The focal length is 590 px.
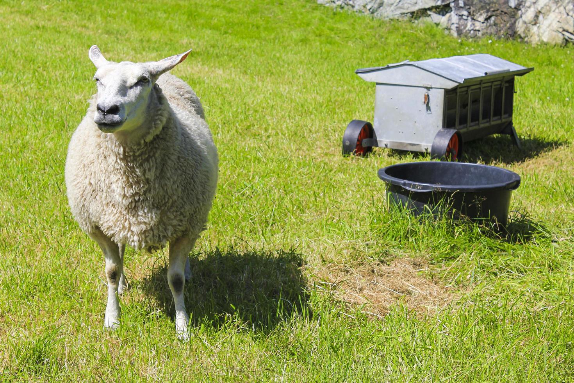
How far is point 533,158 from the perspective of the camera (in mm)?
6301

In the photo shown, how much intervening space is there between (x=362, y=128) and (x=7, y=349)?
13.8ft

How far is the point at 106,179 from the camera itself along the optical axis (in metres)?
2.95

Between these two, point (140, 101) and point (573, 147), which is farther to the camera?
point (573, 147)

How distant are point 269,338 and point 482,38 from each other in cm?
1272

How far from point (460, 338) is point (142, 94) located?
1.88 meters

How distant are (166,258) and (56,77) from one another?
18.0 feet

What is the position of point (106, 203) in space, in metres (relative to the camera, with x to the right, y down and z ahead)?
(-0.91, 0.06, 2.96)

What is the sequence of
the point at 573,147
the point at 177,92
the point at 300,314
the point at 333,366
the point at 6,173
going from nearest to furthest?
the point at 333,366 < the point at 300,314 < the point at 177,92 < the point at 6,173 < the point at 573,147

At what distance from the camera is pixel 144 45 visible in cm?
1162

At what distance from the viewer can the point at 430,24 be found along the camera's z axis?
48.4ft

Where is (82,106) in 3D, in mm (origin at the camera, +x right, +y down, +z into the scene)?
(-2550, -1062, 7312)

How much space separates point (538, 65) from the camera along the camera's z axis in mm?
11180

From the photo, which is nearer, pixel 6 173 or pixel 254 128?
pixel 6 173

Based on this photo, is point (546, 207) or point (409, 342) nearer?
point (409, 342)

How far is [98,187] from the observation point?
118 inches

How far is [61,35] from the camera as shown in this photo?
446 inches

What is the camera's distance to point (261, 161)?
5691mm

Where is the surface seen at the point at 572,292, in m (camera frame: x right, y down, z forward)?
(1.53, 0.54, 3.14)

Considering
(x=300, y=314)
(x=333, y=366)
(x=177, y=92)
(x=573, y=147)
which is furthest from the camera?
(x=573, y=147)

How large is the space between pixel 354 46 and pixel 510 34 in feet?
12.3

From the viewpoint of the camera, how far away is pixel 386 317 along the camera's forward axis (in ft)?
10.0

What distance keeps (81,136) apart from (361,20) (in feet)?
43.6
